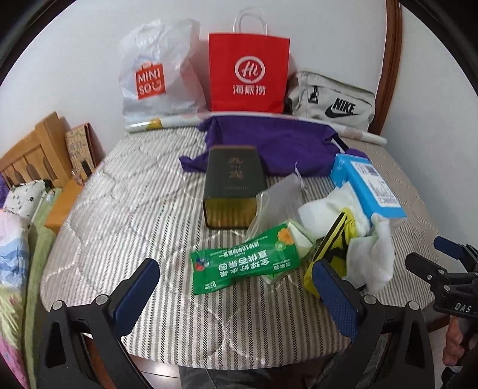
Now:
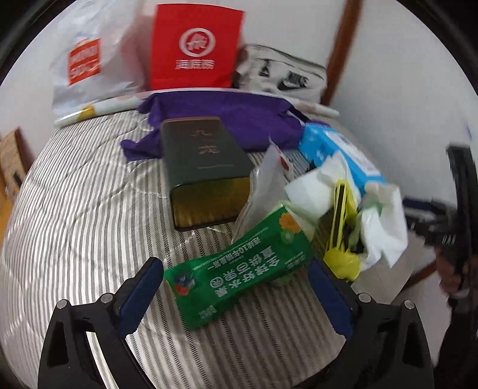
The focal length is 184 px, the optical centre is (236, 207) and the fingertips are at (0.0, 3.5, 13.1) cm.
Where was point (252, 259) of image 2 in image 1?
[251, 256]
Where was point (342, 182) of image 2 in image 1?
[343, 211]
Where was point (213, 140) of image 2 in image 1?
[242, 167]
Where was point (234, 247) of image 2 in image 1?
[240, 245]
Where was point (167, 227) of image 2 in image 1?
[202, 224]
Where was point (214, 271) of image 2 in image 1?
[223, 259]
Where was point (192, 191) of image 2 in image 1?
[219, 203]
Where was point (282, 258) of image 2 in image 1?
[272, 260]
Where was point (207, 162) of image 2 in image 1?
[232, 184]
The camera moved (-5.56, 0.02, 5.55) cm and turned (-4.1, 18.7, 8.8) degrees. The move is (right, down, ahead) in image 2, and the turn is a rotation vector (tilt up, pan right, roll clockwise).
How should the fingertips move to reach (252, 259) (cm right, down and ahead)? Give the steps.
Match in image 1: (251, 256)
Lens distortion: small
With the camera's turn undone = (251, 256) rotated by (4.1, -18.7, -8.8) degrees = (197, 245)
Shift in x = 197 − 252 = -55 px
Pixels from centre = 197 − 236 = -39 px
Depth = (focal length × move right − pixels from centre × move ahead) ÷ shift = (184 × (-5.56) − (-39) × 5.55) ÷ (-55) = (-1023.04 − (-216.45)) ÷ (-55) = -806.59 ÷ (-55) = 14.7 cm
Right of the camera ≈ 1.4 cm
Down from the camera ≈ 4.2 cm
From the fingertips = (right, down, depth) − fingertips = (1.4, 4.2, 14.7) − (0.0, 3.5, 13.1) = (1.4, 0.7, 1.6) cm
Would the fingertips close on that exact spot? maybe
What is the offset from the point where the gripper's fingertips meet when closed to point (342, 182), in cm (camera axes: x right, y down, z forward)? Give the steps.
Match in image 1: (343, 211)
Lens distortion: large, but it has little effect on this depth
With the camera's turn undone = (343, 211) rotated by (4.1, -18.7, -8.8) degrees = (272, 188)
Shift in x = 272 − 342 = -70 px
Pixels from centre = 272 − 236 = 36 px
Depth = (focal length × move right − pixels from centre × move ahead) ÷ shift = (184 × (-5.56) − 36 × 5.55) ÷ (-70) = (-1023.04 − 199.8) ÷ (-70) = -1222.84 ÷ (-70) = 17.5 cm
Right of the camera ≈ 11.6 cm
Down from the camera ≈ -2.7 cm
From the fingertips = (right, down, depth) − fingertips = (11.6, -2.7, 17.5) − (0.0, 3.5, 13.1) = (11.6, -6.2, 4.4) cm
Would the fingertips close on that exact spot? no
